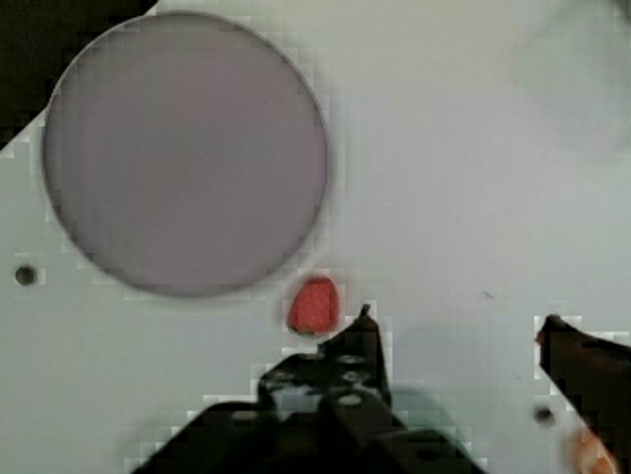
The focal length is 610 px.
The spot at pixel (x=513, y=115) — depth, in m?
0.531m

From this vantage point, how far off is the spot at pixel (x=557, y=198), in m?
0.528m

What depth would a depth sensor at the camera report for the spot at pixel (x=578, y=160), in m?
0.528m

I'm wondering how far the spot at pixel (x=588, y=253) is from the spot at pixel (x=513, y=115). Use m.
0.139m

